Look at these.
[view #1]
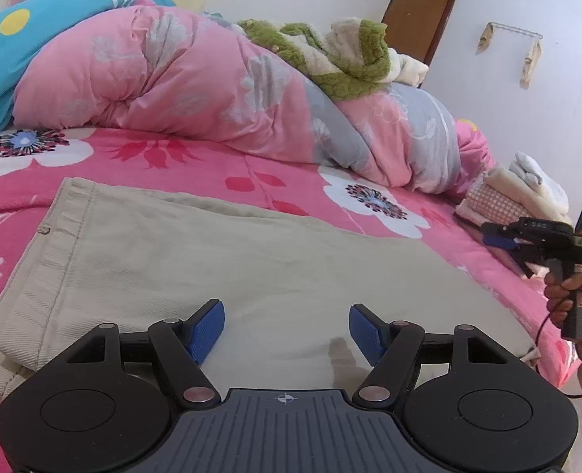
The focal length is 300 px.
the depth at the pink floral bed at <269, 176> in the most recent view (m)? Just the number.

0.475

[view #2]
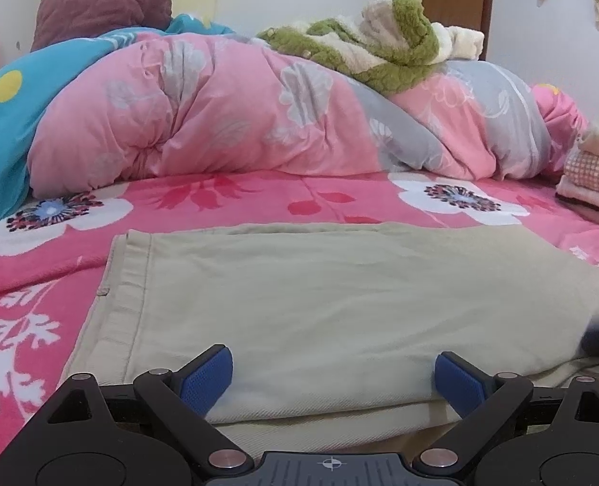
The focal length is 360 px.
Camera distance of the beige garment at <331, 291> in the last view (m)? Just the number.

0.222

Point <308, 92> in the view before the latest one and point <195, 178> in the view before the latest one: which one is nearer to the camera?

point <195, 178> in the view before the latest one

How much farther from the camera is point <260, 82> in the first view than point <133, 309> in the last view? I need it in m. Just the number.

0.283

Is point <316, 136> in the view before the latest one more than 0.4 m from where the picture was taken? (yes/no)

yes

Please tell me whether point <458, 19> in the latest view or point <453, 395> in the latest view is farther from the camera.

point <458, 19> in the latest view

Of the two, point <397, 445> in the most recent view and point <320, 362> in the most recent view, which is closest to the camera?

point <397, 445> in the most recent view

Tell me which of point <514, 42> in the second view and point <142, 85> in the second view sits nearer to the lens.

point <142, 85> in the second view

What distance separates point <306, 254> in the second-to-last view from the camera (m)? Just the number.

0.256

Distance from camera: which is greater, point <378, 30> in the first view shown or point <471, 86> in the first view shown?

point <471, 86> in the first view shown

